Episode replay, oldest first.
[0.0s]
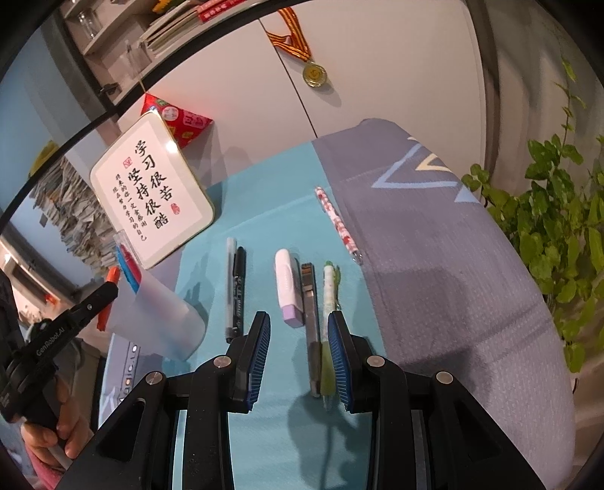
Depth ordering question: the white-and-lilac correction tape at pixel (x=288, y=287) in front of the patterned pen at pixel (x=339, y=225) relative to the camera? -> Yes
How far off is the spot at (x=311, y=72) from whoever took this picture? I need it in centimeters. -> The scene depth at the spot at (x=311, y=72) is 41.3 cm.
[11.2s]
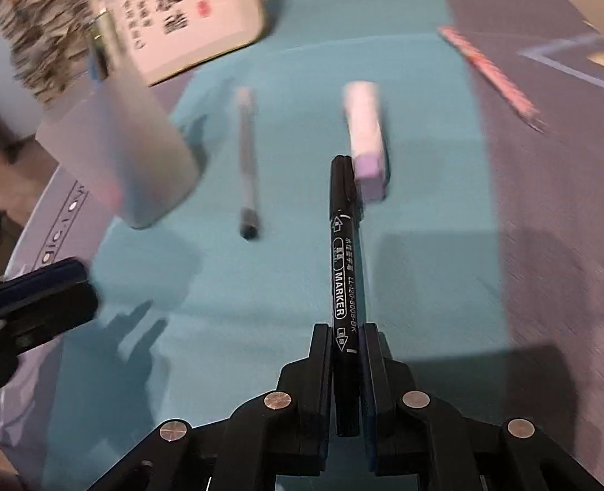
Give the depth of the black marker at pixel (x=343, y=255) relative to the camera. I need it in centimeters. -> Seen from the camera, the black marker at pixel (x=343, y=255) lies at a depth of 13.8 cm.
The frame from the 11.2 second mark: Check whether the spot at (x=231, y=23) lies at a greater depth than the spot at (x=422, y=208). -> Yes
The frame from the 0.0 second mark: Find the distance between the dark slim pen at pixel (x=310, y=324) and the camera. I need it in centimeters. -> The picture puts the dark slim pen at pixel (x=310, y=324) at a depth of 19.2 cm.
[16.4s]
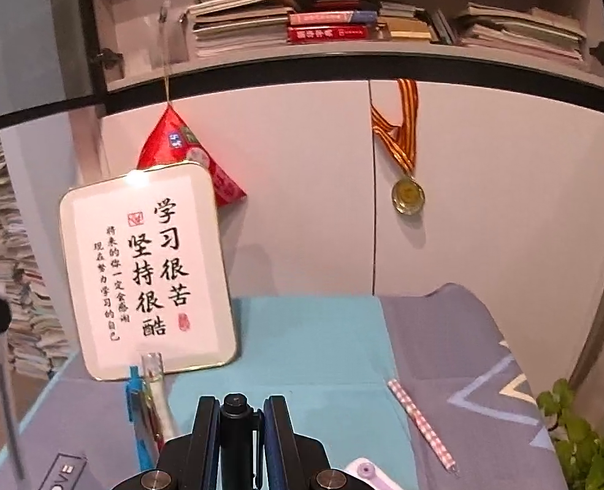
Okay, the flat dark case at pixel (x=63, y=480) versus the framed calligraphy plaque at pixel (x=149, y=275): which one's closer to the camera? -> Between the framed calligraphy plaque at pixel (x=149, y=275) and the flat dark case at pixel (x=63, y=480), the nearer to the camera turns out to be the flat dark case.
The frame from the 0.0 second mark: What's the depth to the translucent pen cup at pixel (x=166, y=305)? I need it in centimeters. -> The camera sees the translucent pen cup at pixel (x=166, y=305) at a depth of 19.6 cm.
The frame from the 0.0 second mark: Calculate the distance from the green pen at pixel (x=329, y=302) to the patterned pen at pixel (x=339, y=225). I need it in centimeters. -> The green pen at pixel (x=329, y=302) and the patterned pen at pixel (x=339, y=225) are 8.7 cm apart.
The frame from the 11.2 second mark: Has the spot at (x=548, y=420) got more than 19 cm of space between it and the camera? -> No
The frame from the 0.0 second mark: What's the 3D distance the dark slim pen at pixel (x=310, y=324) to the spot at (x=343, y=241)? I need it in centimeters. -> Measured in 3D, the distance from the dark slim pen at pixel (x=310, y=324) to the spot at (x=343, y=241) is 9.0 cm.
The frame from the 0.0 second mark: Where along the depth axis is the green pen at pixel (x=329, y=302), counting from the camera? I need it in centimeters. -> The green pen at pixel (x=329, y=302) sits 19.3 cm from the camera.
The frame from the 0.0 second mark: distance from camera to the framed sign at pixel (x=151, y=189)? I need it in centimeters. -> The camera is separated from the framed sign at pixel (x=151, y=189) by 32.4 cm.
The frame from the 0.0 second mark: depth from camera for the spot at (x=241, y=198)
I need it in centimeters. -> The spot at (x=241, y=198) is at a depth of 37.8 cm.
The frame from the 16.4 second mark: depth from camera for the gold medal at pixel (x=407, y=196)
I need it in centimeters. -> In camera coordinates, the gold medal at pixel (x=407, y=196) has a depth of 63.2 cm.
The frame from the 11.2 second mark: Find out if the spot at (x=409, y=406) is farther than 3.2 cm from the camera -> Yes
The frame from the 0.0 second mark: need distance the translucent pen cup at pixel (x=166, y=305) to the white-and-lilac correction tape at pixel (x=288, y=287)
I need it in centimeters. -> Measured point to point, the translucent pen cup at pixel (x=166, y=305) and the white-and-lilac correction tape at pixel (x=288, y=287) are 12.1 cm apart.
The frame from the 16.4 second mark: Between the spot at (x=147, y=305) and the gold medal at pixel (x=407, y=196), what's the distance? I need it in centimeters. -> From the spot at (x=147, y=305) to the gold medal at pixel (x=407, y=196) it is 45.3 cm.
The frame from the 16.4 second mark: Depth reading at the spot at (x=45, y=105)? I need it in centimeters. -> The spot at (x=45, y=105) has a depth from the camera of 50.3 cm.
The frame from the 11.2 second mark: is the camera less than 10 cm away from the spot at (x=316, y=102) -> No
